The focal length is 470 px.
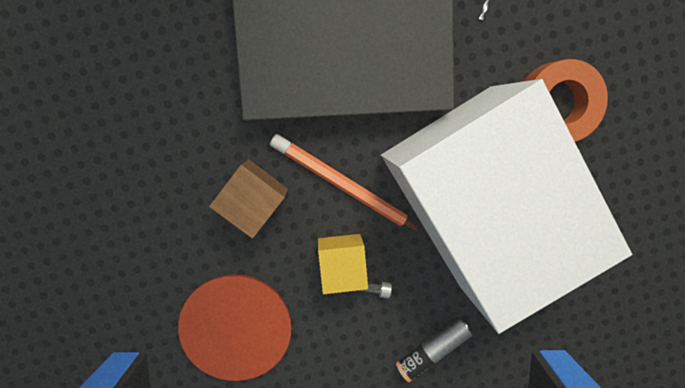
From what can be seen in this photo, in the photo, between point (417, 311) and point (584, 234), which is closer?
point (584, 234)

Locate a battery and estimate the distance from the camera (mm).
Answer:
(434, 349), 376 mm

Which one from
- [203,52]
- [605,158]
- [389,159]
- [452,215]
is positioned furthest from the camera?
[605,158]

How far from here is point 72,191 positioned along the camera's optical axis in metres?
0.356

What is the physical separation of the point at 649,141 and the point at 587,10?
0.115 metres

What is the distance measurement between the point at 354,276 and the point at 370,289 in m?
0.036

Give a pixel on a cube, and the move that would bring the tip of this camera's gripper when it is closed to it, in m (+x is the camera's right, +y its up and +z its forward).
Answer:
[249, 198], offset (-0.064, 0.047, 0.196)

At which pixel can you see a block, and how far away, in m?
[342, 263], 0.343 m

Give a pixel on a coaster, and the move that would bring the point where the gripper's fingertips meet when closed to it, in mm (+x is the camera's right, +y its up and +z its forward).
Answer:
[234,327], offset (-86, -58, 247)

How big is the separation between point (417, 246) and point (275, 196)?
12.5cm

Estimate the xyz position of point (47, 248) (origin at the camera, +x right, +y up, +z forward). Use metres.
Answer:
(-0.229, -0.042, 0.363)

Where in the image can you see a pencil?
(342, 182)

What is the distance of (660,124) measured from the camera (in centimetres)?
37.2

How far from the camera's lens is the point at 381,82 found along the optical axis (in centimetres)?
33.0

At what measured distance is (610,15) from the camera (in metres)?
0.355

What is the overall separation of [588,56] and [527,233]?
0.164 meters

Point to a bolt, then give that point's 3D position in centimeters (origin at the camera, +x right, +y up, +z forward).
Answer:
(380, 289), at (3.0, -7.6, 37.4)

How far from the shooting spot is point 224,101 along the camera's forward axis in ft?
1.152

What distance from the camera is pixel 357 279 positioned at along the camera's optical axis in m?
0.345

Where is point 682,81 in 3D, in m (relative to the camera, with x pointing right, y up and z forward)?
(0.266, 0.088, 0.367)

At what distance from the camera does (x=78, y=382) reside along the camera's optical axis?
38.3cm

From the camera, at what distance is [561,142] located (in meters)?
0.284

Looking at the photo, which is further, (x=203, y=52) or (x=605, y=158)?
(x=605, y=158)
